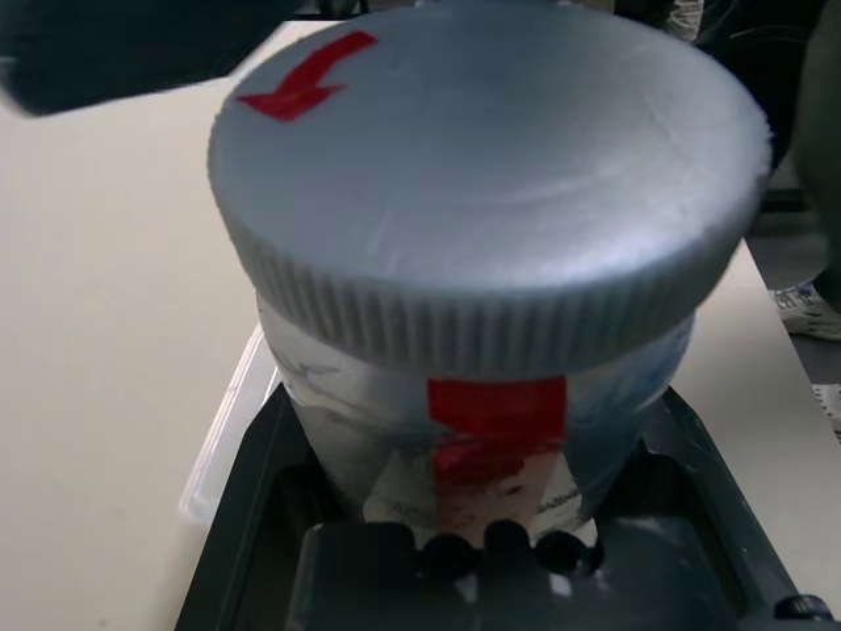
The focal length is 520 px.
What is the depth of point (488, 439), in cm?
6.3
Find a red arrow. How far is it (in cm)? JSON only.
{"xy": [298, 92], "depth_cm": 6.4}
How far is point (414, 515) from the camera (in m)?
0.078
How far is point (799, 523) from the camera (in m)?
0.197
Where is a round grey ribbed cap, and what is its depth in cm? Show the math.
Position in the image: (480, 191)
Edges: (213, 190), (761, 190)
Span in the image = 761 - 213 = 548 px
Real span ≈ 5.7 cm
Distance from the camera = focal length · real span / span in the image = 520 · 5.7 / 548 = 5.4 cm
